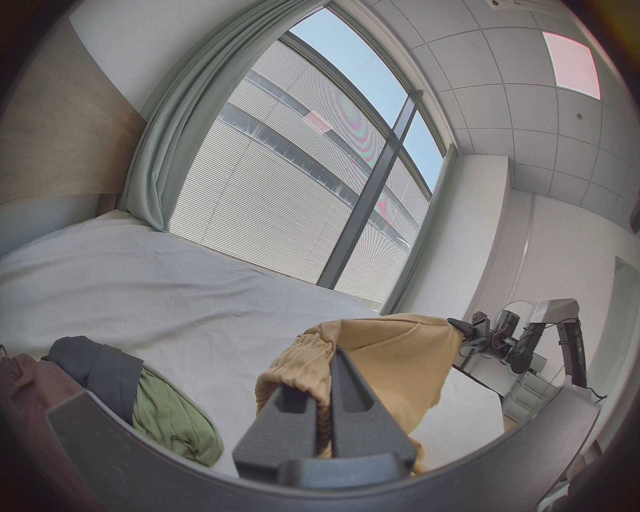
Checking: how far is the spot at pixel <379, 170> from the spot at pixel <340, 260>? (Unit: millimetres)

954mm or so.

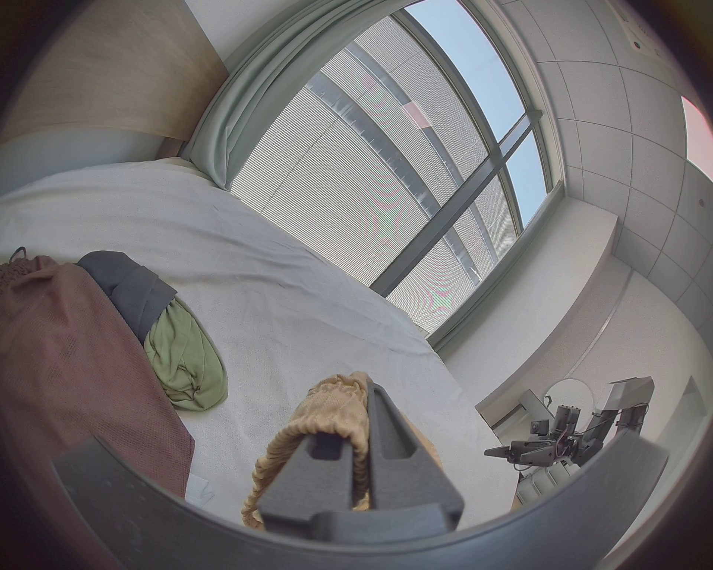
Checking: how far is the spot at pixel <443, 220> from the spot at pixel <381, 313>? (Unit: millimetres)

925mm or so.

